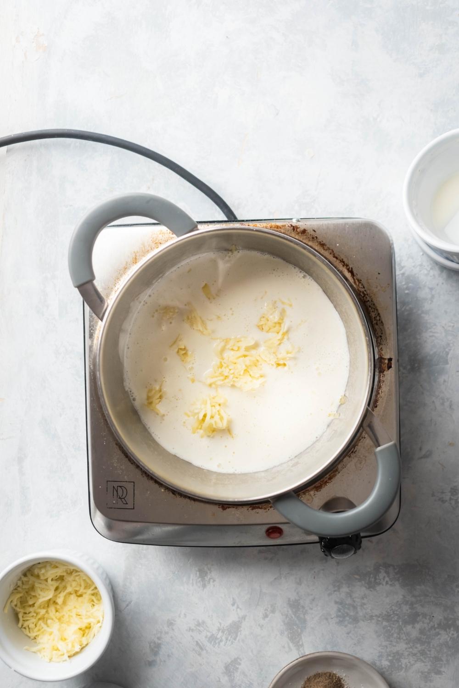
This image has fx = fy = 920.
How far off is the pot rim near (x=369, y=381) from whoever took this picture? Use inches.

About 24.5 inches from the camera.

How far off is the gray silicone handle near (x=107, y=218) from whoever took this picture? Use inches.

About 24.6 inches from the camera.

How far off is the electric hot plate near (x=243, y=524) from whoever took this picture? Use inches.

About 27.0 inches from the camera.

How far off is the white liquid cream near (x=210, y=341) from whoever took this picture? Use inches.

About 27.0 inches from the camera.

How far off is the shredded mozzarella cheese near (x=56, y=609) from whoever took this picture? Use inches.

About 29.7 inches from the camera.

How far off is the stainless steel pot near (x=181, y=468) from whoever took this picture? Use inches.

About 26.4 inches from the camera.

